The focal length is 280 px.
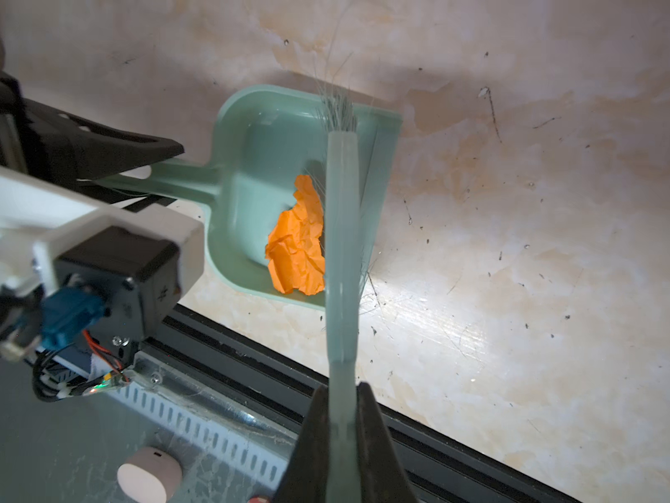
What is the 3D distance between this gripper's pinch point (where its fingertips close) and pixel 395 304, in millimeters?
135

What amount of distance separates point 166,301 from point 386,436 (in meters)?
0.099

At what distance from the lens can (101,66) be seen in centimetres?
24.7

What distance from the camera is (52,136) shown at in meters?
0.131

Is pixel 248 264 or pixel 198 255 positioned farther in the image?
pixel 248 264

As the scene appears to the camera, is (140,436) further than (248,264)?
Yes

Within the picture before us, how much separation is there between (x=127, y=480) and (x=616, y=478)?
0.429 metres

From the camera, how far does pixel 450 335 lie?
0.217 meters

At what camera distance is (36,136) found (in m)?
0.129

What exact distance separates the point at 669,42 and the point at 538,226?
0.115 m

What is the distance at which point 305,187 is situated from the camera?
210 millimetres

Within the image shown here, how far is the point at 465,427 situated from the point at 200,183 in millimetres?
270

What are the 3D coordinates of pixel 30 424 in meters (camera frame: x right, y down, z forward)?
(-0.382, 0.204, 0.375)

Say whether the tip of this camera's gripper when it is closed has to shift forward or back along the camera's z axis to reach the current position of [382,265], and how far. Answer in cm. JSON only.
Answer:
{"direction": "forward", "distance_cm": 12.3}

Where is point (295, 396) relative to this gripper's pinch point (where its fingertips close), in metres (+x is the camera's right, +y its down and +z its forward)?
(-0.037, 0.076, 0.166)

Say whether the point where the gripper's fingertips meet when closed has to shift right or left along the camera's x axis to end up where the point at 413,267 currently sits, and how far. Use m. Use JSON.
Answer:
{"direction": "right", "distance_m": 0.059}

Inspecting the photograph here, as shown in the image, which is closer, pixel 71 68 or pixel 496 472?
pixel 496 472

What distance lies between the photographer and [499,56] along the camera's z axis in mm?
172

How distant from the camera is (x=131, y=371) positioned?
29.1 centimetres

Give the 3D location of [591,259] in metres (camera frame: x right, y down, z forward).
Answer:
(0.171, 0.005, 0.183)

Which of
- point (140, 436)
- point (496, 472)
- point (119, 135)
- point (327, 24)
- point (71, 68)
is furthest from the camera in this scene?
point (140, 436)

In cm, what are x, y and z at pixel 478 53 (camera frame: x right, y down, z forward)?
(9.3, -12.0, 17.5)

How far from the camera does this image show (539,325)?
7.84 inches

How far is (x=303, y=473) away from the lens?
0.063 meters

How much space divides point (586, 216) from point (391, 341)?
6.17 inches

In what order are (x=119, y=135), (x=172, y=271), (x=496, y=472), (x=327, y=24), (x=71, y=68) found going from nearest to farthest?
(x=172, y=271) < (x=119, y=135) < (x=327, y=24) < (x=496, y=472) < (x=71, y=68)

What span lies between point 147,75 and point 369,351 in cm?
28.7
